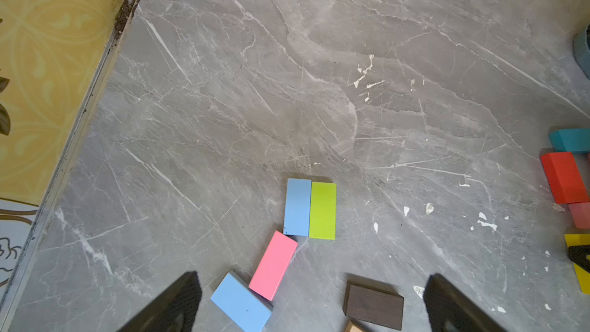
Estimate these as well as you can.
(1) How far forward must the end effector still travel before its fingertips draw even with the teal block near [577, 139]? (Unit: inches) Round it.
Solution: 9
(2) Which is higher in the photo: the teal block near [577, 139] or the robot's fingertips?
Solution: the teal block near [577, 139]
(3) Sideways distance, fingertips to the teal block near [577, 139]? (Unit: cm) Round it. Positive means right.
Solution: 36
